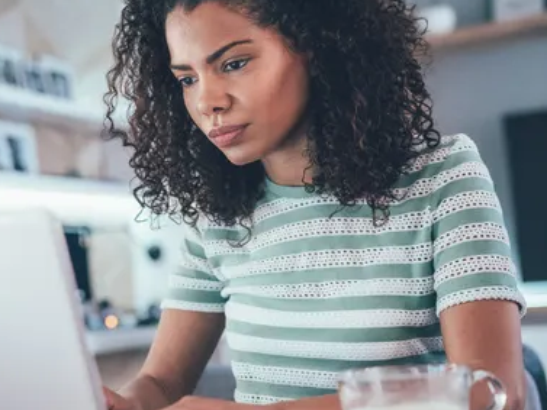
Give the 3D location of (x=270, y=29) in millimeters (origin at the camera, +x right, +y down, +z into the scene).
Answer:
(-4, -230, 1265)

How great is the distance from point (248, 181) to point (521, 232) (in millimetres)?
3049

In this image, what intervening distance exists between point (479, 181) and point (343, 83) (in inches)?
9.1

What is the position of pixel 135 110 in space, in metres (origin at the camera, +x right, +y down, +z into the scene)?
(-0.22, -0.15, 1.53)

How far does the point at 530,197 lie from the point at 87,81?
223cm

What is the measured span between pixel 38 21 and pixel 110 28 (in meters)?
0.56

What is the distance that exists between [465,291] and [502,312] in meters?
0.05

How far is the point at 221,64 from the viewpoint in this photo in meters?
1.24

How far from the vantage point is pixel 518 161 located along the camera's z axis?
428 centimetres

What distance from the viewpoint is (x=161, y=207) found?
151cm

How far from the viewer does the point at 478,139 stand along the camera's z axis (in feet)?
14.6

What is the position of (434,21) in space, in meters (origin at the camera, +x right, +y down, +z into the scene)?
(0.71, -0.82, 4.36)

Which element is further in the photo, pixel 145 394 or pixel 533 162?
pixel 533 162

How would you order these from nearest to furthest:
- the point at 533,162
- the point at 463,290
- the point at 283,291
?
the point at 463,290 < the point at 283,291 < the point at 533,162

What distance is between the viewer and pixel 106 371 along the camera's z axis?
4194mm

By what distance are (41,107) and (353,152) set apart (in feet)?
10.3

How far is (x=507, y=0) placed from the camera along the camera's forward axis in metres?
4.37

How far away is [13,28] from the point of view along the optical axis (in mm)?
4446

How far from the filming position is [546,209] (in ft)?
13.9

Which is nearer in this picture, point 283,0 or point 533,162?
point 283,0

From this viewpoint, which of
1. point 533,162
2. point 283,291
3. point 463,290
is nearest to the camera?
point 463,290

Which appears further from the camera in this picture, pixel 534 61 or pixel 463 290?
pixel 534 61

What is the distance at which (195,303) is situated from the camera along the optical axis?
144 centimetres
